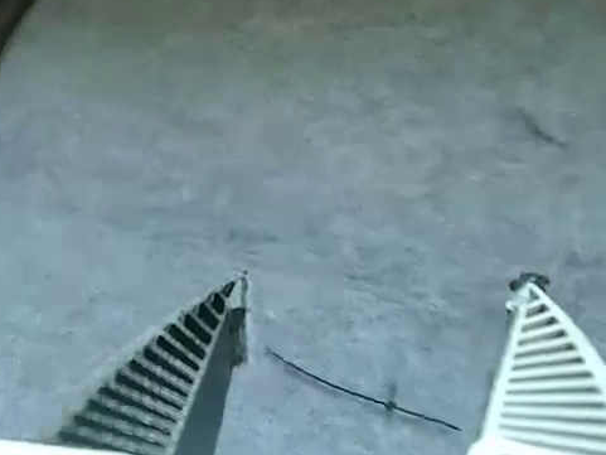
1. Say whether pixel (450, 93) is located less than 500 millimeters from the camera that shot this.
yes
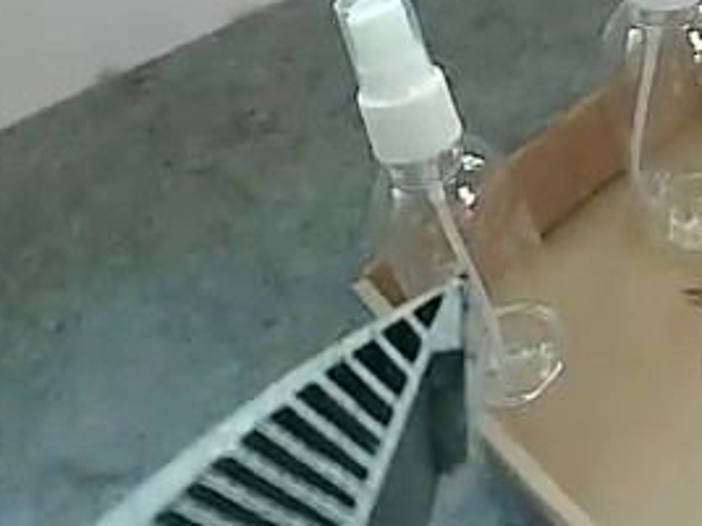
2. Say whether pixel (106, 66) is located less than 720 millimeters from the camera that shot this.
yes
